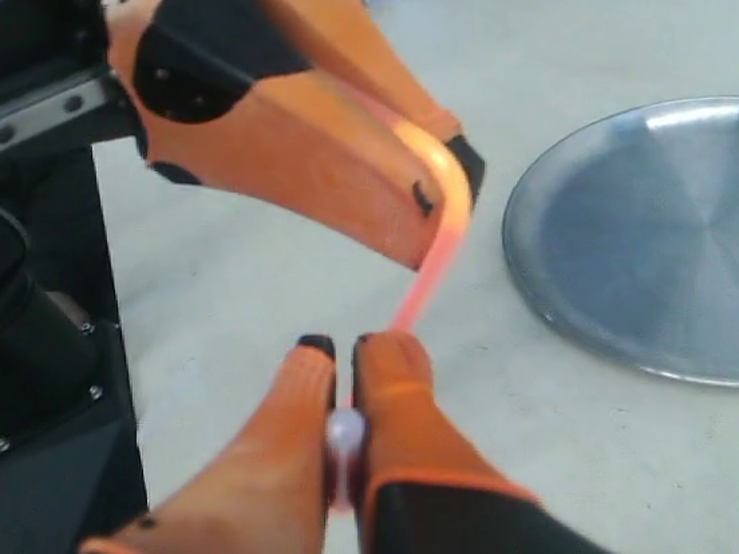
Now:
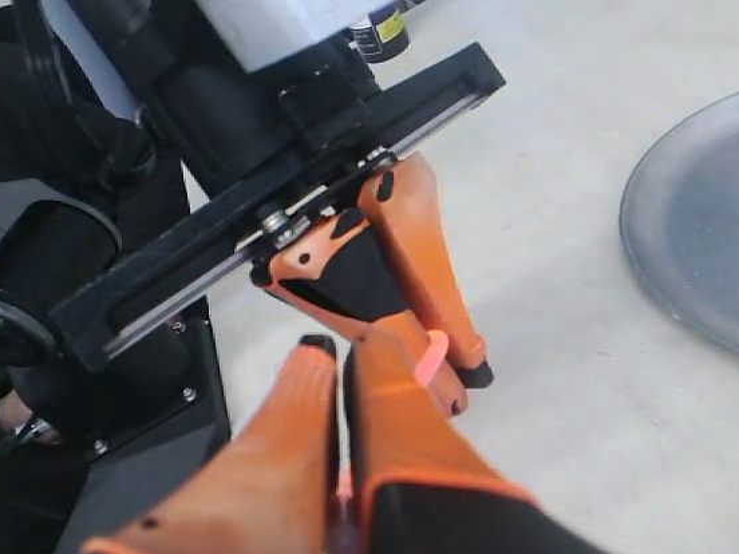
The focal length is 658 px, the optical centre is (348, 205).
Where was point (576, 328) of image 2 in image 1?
[461, 325]
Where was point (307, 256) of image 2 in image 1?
moved
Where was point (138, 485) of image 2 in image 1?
[41, 481]
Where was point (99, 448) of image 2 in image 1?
[2, 446]
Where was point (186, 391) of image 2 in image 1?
[93, 389]
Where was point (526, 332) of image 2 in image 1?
[418, 329]
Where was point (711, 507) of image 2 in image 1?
[566, 480]
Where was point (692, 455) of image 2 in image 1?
[553, 435]
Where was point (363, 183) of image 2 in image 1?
moved
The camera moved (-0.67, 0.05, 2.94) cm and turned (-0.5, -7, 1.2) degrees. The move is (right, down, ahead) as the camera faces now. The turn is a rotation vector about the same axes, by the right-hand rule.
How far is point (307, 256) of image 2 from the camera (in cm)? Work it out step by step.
In image 1: it moved, so can't triangulate
Depth by eye: about 20.8 cm
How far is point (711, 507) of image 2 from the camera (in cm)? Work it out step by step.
In image 1: (566, 480)
Lens distortion: small
With the camera's turn undone = (566, 480) rotated by (0.5, 7, -1.2) degrees = (665, 481)
Disparity in x = 665 - 711 = -46 px
Pixels from centre = 665 - 348 = 317 px
Depth = (focal length * move right - pixels from centre * move ahead) / disparity = (658 * (-0.67) - 317 * 2.94) / (-46) = (-440.86 - 931.98) / (-46) = -1372.84 / (-46) = 29.8 cm
